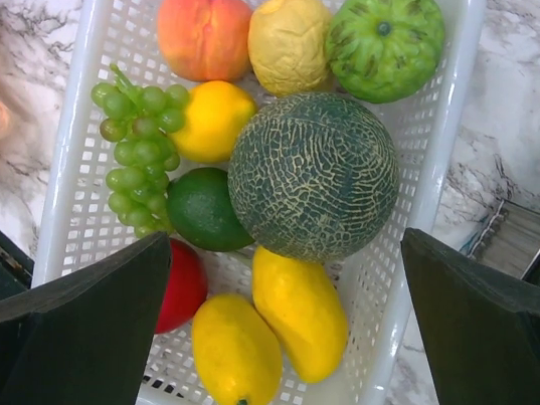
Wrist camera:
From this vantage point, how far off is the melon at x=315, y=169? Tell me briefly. I'd say 22.8 centimeters.
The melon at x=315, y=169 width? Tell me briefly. I'd put it at 10.9 centimeters.
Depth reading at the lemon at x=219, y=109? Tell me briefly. 29.3 centimeters.
